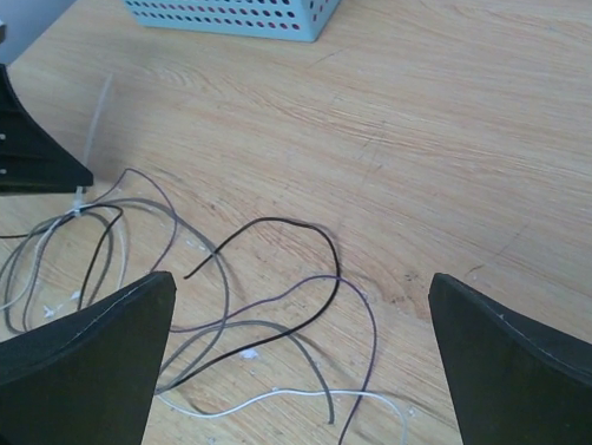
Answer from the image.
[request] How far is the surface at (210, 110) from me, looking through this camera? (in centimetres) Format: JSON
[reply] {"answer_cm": 48.9}
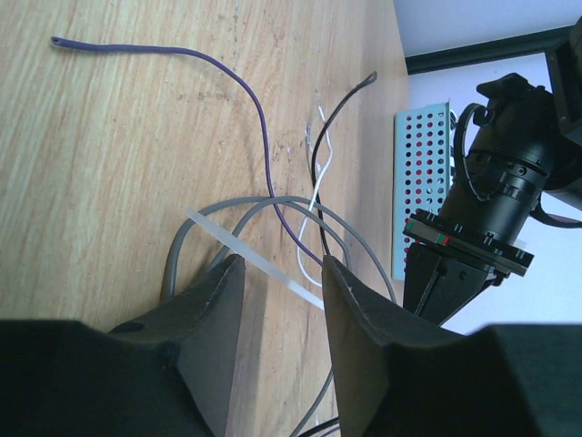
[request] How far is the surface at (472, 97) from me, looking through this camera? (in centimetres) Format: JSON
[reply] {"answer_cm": 74.1}
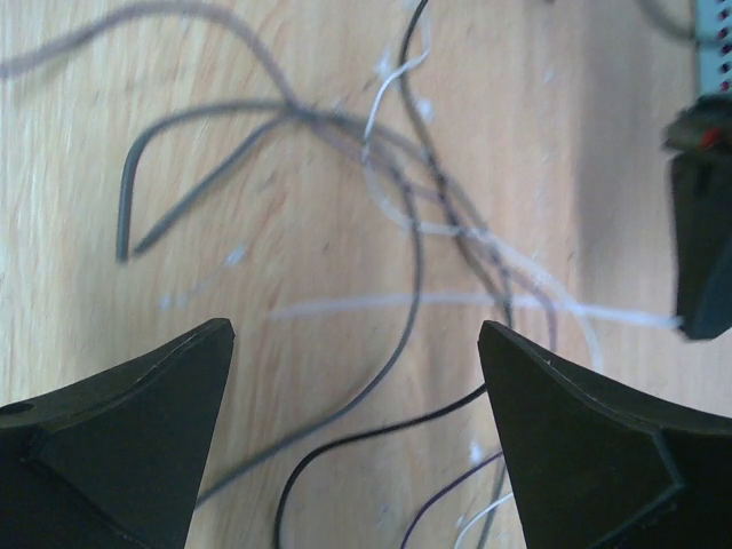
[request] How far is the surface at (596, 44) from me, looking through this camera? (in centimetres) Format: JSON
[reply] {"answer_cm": 31.2}
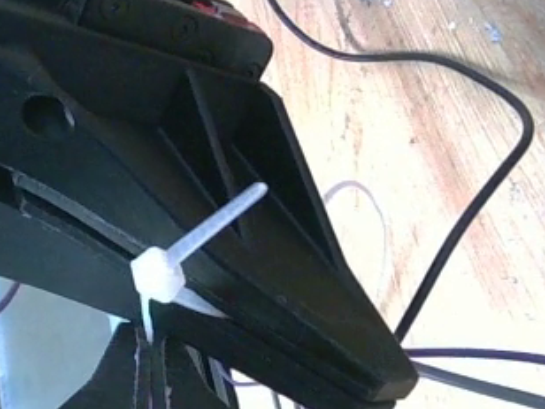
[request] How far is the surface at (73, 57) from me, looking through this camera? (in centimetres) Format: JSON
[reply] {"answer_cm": 13.8}
